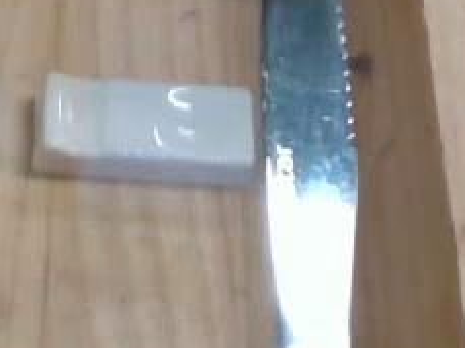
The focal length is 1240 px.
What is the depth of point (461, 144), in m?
0.34
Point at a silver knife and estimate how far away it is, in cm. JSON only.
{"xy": [312, 166], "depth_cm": 18.8}
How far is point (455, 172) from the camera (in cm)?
33.9
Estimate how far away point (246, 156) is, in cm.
41.3
